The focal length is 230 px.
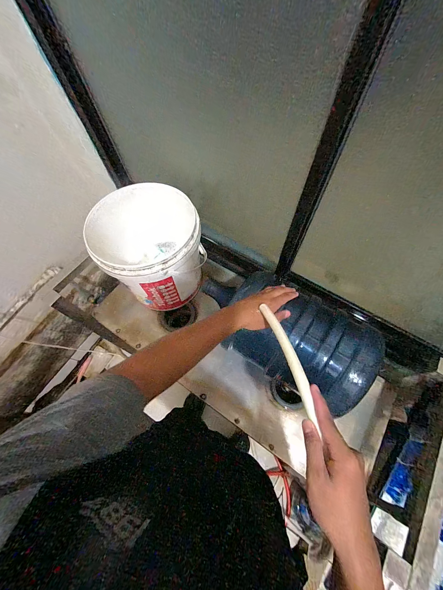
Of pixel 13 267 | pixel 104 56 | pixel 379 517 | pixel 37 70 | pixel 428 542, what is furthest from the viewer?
pixel 13 267

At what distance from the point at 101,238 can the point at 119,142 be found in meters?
0.330

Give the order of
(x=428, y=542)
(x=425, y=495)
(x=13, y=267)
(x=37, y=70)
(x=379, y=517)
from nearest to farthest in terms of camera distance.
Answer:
(x=428, y=542) < (x=425, y=495) < (x=379, y=517) < (x=37, y=70) < (x=13, y=267)

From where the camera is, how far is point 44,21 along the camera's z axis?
1.712ft

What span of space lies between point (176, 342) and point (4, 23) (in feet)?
3.315

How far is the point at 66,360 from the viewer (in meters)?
1.340

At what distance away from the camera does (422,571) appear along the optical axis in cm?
39.9

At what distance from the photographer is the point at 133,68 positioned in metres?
0.641

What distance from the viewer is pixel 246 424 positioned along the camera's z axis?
27.06 inches

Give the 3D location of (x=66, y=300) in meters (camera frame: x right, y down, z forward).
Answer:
(-0.759, 0.027, 1.136)

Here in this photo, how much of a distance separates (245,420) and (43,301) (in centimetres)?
103.1

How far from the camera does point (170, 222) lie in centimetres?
86.8

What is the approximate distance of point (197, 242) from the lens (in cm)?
64.2

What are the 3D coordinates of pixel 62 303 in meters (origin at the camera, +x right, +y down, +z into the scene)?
(-0.771, 0.039, 1.123)

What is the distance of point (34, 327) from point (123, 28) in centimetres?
117.1

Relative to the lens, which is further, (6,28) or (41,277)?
(41,277)

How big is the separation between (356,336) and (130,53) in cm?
92.0

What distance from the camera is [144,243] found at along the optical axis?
33.83 inches

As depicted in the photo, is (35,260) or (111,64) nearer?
(111,64)

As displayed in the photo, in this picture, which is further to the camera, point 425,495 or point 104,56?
point 104,56

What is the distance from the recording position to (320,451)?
290 mm

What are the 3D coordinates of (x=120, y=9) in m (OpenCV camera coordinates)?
(-0.243, -0.686, 0.557)

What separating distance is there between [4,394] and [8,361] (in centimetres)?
16.5
